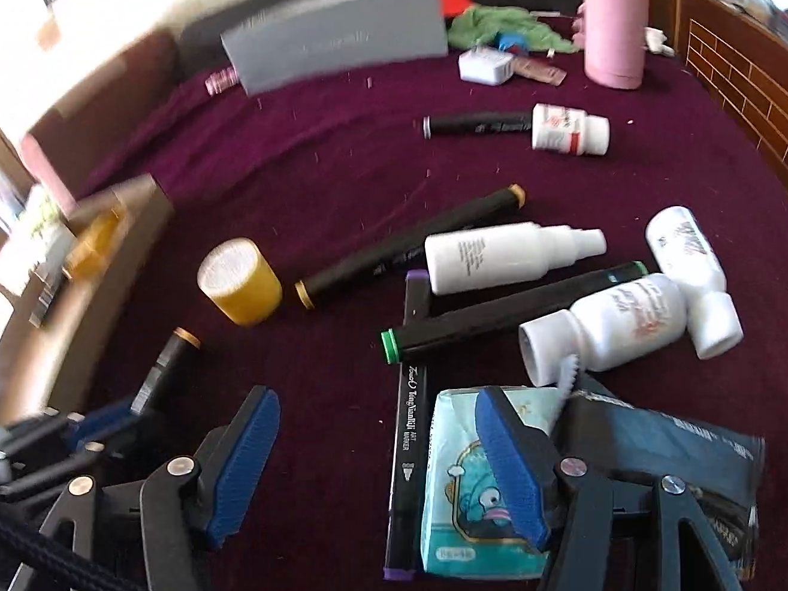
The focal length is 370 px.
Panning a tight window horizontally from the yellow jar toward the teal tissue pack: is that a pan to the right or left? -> right
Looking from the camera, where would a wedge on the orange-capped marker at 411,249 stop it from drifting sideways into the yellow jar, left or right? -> left
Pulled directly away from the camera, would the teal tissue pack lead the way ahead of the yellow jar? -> no
